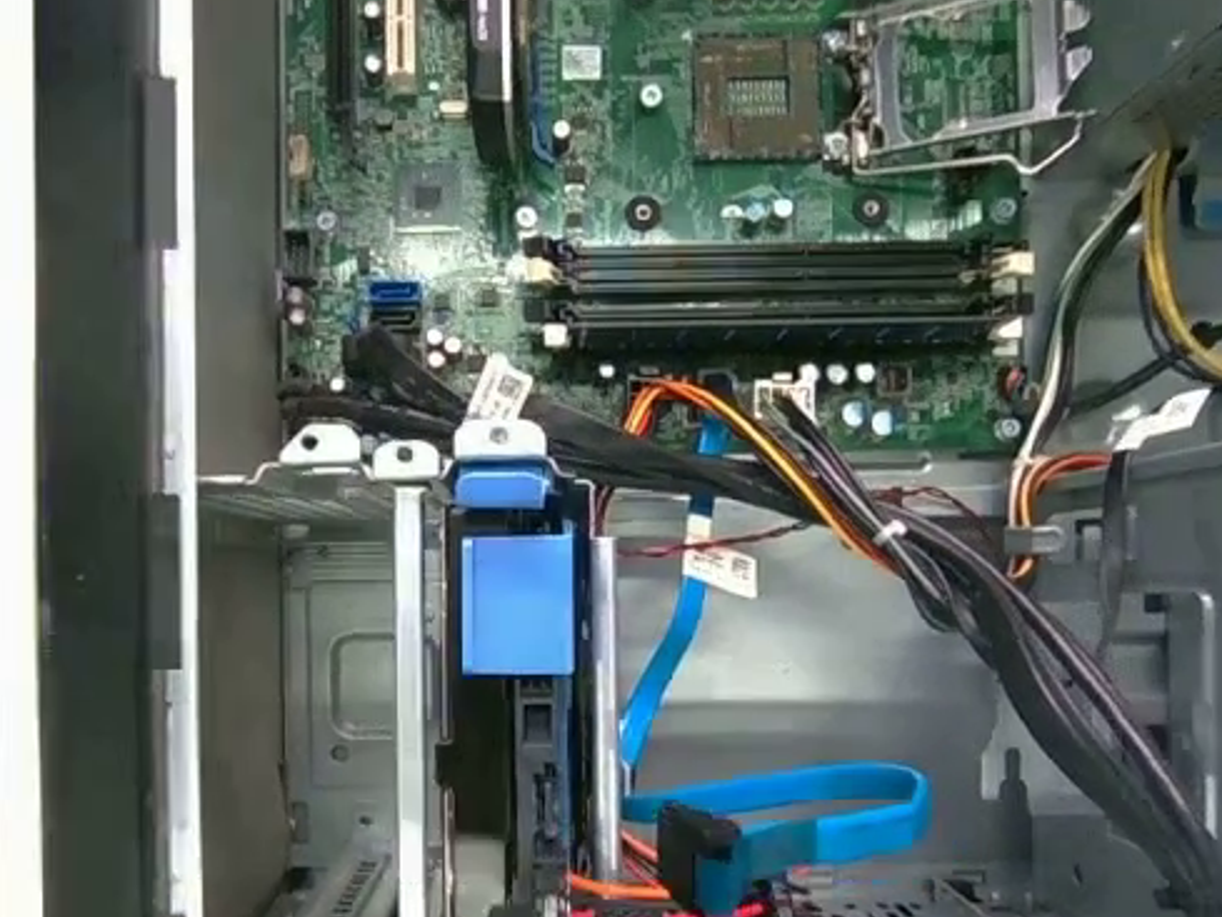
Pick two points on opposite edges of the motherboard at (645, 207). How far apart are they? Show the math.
Physical size ≈ 24.4 cm
Opposite edges: (288, 207), (1023, 207)
Apparent size = 1023 - 288 = 735 px
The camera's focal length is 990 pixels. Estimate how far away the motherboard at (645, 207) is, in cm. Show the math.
Depth = focal length · physical size / apparent size = 990 · 24.4 / 735 = 32.9 cm
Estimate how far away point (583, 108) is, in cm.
33.1
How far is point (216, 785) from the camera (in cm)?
25.2
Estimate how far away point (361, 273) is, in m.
0.33
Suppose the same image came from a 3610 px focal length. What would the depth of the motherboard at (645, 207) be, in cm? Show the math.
Depth = focal length · physical size / apparent size = 3610 · 24.4 / 735 = 119.8 cm
